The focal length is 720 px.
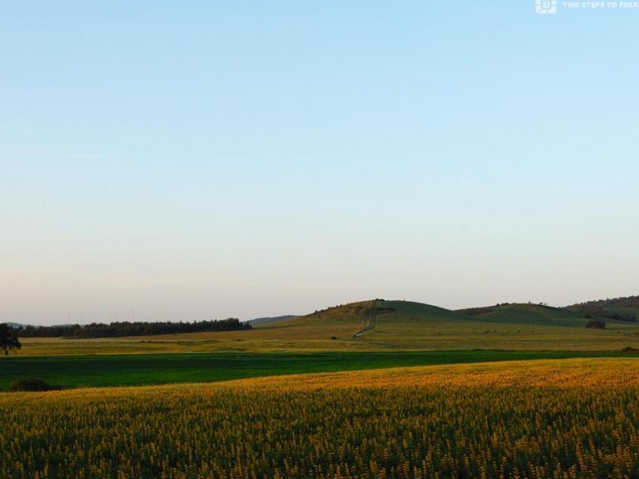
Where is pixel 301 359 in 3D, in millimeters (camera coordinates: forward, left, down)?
(70156, 1730, 11708)

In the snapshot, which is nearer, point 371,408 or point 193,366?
point 371,408

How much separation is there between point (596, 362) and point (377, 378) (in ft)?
54.4

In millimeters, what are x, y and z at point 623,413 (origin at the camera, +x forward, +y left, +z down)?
(16462, -6922, 3984)

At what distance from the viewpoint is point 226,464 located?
13238 millimetres

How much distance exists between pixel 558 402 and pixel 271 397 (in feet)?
32.5

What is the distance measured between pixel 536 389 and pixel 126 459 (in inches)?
596

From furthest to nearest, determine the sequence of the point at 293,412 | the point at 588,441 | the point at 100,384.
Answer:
the point at 100,384, the point at 293,412, the point at 588,441

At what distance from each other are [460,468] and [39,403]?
63.8 ft

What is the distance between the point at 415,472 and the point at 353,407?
9936 mm

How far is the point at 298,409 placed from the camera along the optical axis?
21.0 metres

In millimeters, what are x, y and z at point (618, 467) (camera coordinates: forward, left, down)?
(11142, -4611, 3522)

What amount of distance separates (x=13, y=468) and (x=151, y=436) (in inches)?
144

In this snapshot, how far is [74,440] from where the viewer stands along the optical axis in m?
17.3

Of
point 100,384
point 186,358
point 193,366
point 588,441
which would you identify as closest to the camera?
point 588,441

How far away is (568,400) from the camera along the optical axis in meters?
20.5

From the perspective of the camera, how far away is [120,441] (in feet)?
54.1

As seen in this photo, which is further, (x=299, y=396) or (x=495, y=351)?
(x=495, y=351)

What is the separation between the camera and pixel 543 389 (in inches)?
964

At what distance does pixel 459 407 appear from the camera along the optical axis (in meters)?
19.7

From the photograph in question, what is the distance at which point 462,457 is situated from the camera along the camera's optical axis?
1273 centimetres

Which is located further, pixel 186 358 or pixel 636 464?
pixel 186 358

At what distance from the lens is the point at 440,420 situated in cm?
1722
